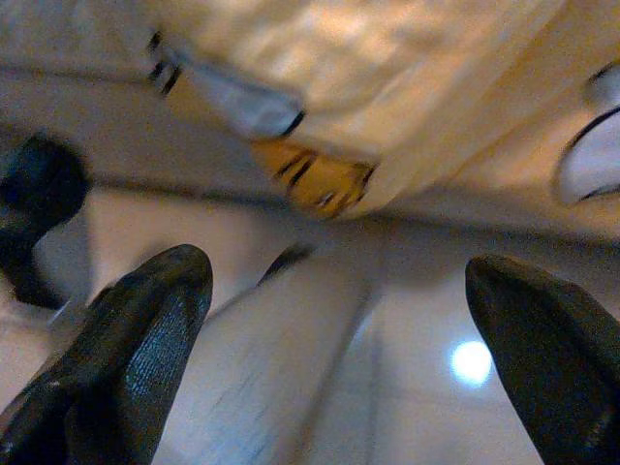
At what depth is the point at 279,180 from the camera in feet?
1.15

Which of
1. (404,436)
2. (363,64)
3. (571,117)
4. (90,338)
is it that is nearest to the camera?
(90,338)

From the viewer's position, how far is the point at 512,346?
3.30 inches

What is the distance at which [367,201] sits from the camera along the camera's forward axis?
1.211 feet

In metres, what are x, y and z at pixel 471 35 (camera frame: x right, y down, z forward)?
(0.096, -0.115, 0.233)

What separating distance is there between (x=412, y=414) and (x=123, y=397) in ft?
1.89

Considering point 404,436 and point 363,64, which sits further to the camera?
point 404,436

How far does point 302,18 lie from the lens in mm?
243

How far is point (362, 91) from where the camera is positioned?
0.27m

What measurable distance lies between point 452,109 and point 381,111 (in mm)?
51

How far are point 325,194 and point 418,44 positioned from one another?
0.15 m

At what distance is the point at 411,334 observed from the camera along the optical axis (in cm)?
59.8

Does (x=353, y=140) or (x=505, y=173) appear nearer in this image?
(x=353, y=140)

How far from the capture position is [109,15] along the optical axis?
33.5 centimetres

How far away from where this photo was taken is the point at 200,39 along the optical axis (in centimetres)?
25.4

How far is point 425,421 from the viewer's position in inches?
21.83

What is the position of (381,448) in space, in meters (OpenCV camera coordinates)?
(0.098, 0.300, 0.536)

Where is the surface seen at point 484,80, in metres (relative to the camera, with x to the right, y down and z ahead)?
(0.118, -0.099, 0.264)

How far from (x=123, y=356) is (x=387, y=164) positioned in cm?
28.0

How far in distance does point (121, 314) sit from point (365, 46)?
0.23 m

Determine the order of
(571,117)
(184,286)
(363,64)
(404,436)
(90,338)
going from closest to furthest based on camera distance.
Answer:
(90,338) → (184,286) → (363,64) → (571,117) → (404,436)

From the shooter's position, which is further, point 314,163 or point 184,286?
point 314,163
